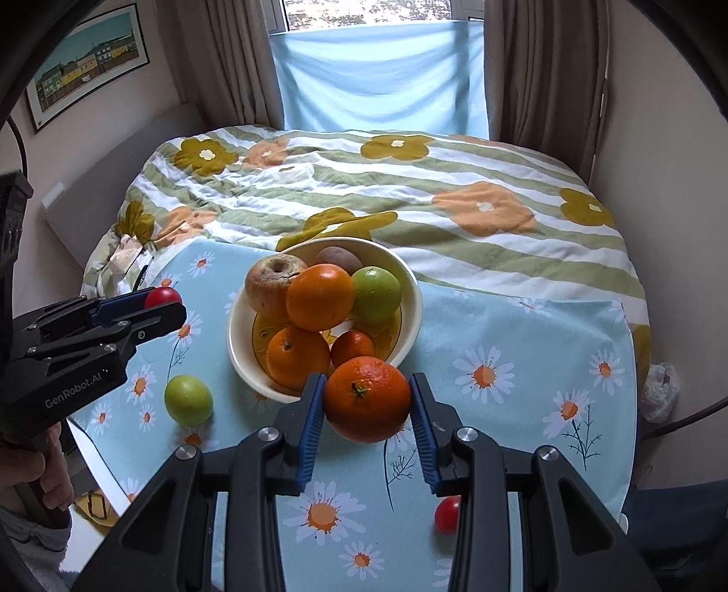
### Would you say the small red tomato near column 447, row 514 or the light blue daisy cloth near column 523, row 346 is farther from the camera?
the light blue daisy cloth

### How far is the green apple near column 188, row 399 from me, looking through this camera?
0.212 metres

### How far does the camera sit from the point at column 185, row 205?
0.873 metres

